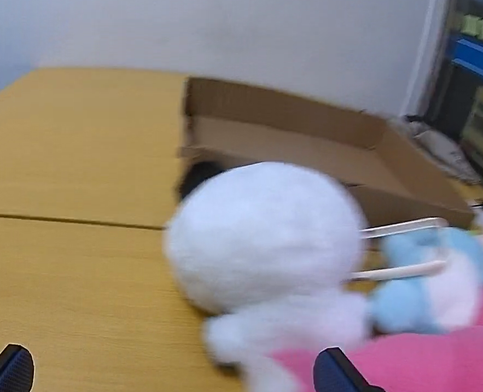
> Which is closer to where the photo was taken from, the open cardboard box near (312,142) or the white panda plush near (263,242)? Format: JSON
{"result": "white panda plush"}
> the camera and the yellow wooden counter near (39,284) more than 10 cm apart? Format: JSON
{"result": true}
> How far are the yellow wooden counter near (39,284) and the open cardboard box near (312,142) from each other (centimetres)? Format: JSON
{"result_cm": 53.3}
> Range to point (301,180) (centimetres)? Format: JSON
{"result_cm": 24.6}
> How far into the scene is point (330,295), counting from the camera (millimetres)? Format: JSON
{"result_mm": 229}
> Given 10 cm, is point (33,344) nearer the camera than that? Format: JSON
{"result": false}
